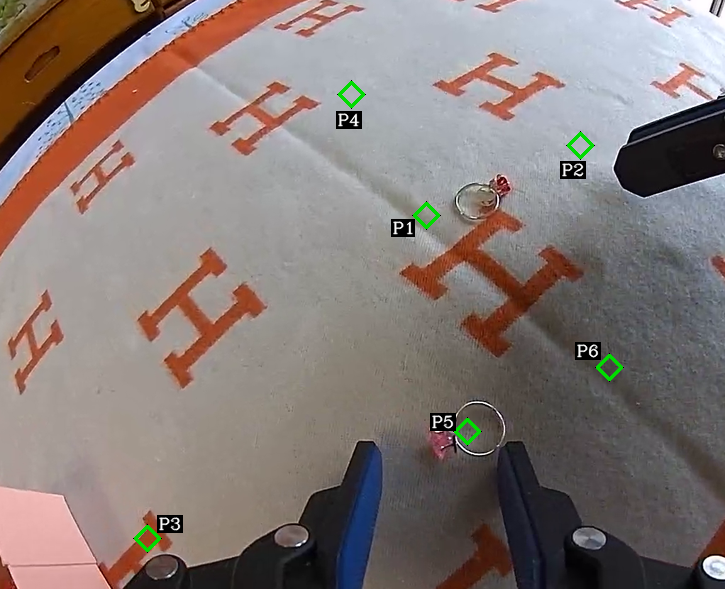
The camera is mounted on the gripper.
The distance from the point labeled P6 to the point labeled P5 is five centimetres.
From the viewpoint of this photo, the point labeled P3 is thirteen centimetres away.
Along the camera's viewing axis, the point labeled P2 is sixteen centimetres out.
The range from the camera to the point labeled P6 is twelve centimetres.
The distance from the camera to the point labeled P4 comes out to twenty-one centimetres.
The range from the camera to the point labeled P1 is sixteen centimetres.
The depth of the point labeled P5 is twelve centimetres.
